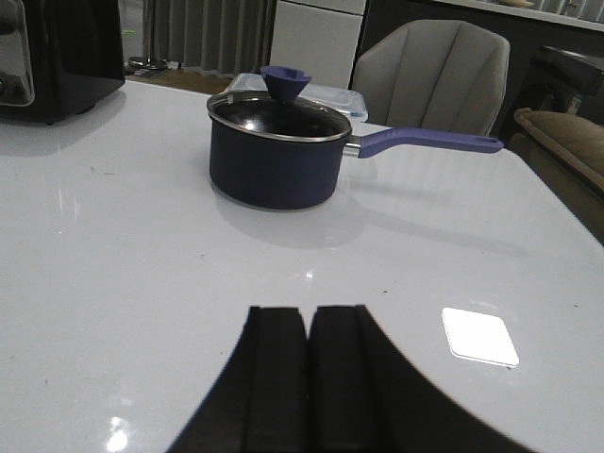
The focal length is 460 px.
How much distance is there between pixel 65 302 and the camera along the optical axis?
0.354 m

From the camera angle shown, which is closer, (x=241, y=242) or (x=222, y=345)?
(x=222, y=345)

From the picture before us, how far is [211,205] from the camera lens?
0.522m

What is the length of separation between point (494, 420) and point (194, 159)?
46.0 cm

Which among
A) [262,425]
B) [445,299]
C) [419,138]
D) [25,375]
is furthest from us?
[419,138]

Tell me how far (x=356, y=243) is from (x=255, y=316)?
402 millimetres

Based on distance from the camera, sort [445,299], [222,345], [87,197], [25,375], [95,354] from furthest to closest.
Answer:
[87,197]
[445,299]
[222,345]
[95,354]
[25,375]

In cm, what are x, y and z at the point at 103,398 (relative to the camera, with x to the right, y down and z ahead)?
(-12.0, 11.3, 28.8)

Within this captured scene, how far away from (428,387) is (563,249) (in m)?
0.572

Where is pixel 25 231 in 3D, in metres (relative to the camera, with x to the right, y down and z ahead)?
(-0.247, 0.015, 0.424)

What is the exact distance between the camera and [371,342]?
0.097m

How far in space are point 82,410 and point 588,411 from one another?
34.9cm

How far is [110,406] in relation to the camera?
285mm

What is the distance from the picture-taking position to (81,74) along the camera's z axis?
2.167ft

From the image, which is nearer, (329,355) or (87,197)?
(329,355)

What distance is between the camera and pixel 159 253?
1.404 ft

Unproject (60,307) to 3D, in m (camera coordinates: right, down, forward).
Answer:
(-0.177, 0.068, 0.349)

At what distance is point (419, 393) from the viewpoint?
81 mm

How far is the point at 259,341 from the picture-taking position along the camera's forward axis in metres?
0.098

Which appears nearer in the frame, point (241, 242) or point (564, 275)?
point (241, 242)

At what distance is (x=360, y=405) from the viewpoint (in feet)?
0.271

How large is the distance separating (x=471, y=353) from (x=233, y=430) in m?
0.350

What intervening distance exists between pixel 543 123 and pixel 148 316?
1.572 m
